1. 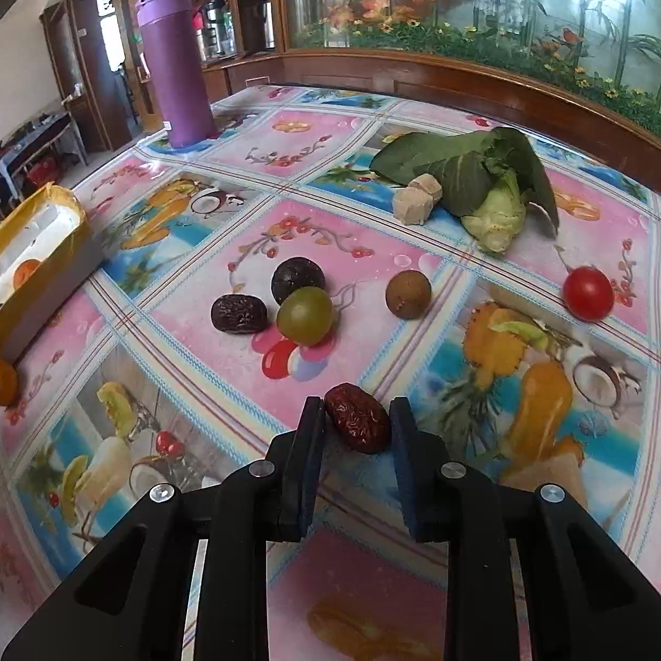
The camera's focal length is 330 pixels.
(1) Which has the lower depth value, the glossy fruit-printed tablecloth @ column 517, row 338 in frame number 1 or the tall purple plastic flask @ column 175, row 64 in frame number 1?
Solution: glossy fruit-printed tablecloth
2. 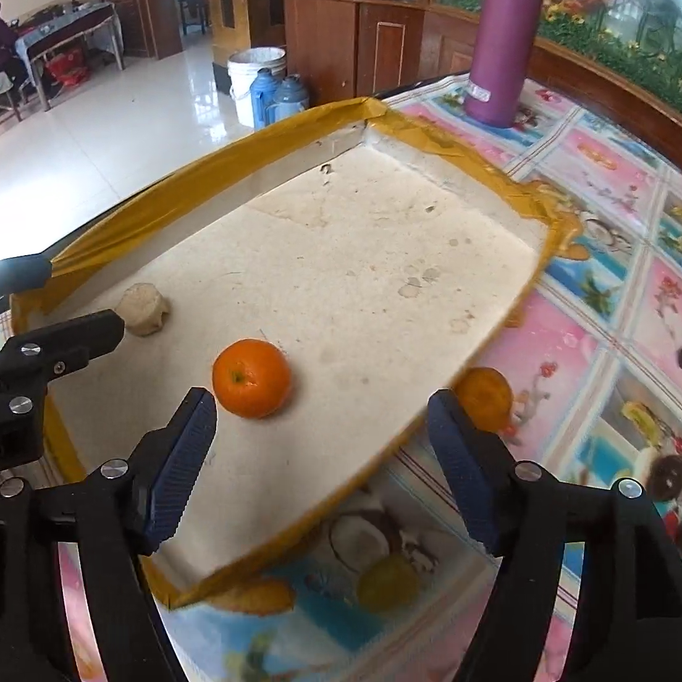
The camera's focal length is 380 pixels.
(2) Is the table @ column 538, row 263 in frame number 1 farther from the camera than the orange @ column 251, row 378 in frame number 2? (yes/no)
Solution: yes
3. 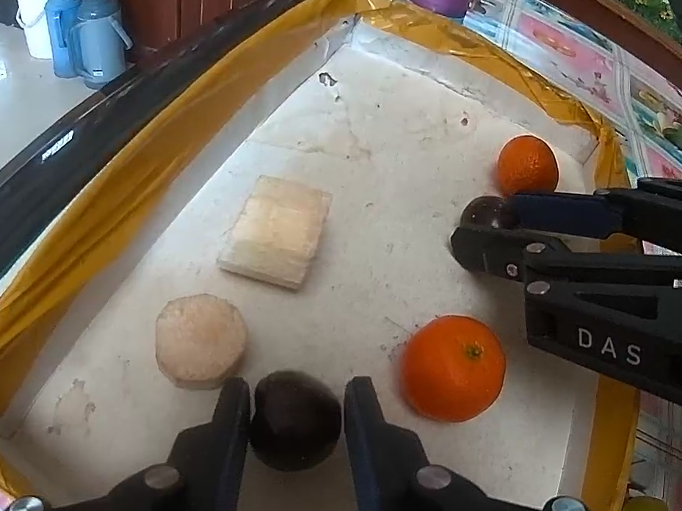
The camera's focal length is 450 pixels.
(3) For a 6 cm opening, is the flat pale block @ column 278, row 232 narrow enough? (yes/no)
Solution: yes
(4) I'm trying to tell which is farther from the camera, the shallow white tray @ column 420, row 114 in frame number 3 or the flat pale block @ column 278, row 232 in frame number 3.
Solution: shallow white tray
